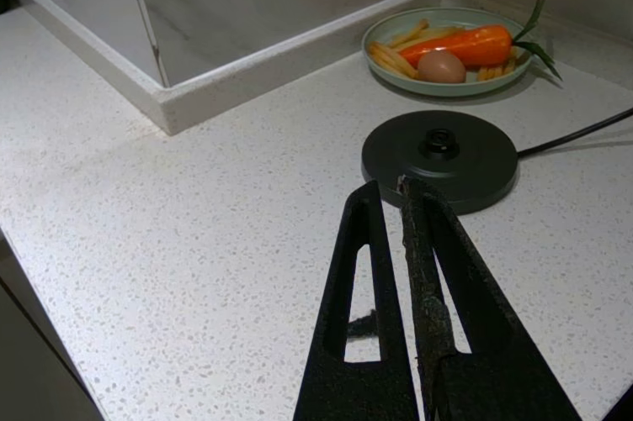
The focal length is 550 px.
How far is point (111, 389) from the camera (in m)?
0.353
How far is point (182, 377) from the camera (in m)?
0.356
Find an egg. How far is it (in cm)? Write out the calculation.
Pixel: (443, 69)
Edges: (418, 66), (464, 66)
Apparent span = 464 − 418 = 46 px
Physical span ≈ 4.7 cm
Distance = focal length × physical span ÷ apparent span = 550 × 4.7 ÷ 46 = 56.2 cm
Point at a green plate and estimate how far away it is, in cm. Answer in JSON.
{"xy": [447, 17], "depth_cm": 65.6}
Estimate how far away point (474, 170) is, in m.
0.464
